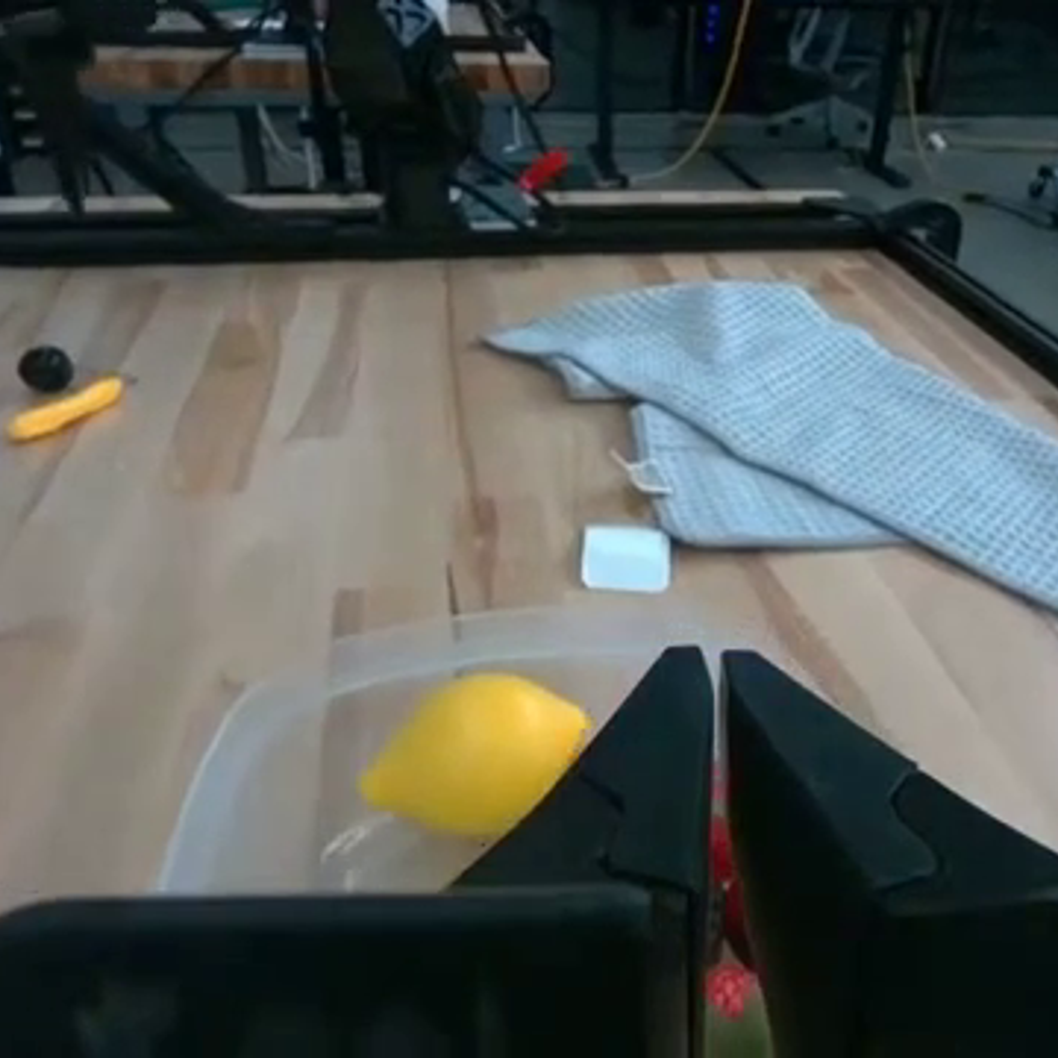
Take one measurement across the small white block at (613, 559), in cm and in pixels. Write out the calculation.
Physical size ≈ 3.7 cm
Edges: (583, 559), (671, 559)
Apparent size = 671 − 583 = 88 px
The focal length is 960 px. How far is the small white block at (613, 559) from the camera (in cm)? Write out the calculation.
Depth = focal length × physical size ÷ apparent size = 960 × 3.7 ÷ 88 = 40.4 cm
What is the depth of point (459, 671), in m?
0.34
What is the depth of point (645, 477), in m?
0.45
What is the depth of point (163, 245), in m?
0.69
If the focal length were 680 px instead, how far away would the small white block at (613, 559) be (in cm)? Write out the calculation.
Depth = focal length × physical size ÷ apparent size = 680 × 3.7 ÷ 88 = 28.6 cm
